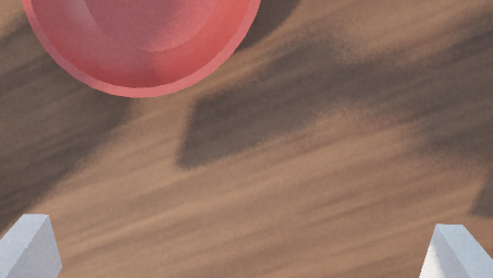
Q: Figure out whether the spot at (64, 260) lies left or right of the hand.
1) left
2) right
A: 1
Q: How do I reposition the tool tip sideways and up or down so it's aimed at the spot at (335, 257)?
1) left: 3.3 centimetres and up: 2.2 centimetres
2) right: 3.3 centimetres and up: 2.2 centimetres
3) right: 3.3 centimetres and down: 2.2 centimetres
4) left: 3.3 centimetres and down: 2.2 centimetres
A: 3
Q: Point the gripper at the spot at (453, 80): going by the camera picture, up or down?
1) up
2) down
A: 1
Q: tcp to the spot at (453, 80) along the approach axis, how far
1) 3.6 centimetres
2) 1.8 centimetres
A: 1
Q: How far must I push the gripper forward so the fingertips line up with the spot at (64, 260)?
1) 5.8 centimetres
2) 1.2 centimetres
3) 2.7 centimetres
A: 3
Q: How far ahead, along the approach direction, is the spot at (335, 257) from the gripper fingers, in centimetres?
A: 1.8 centimetres
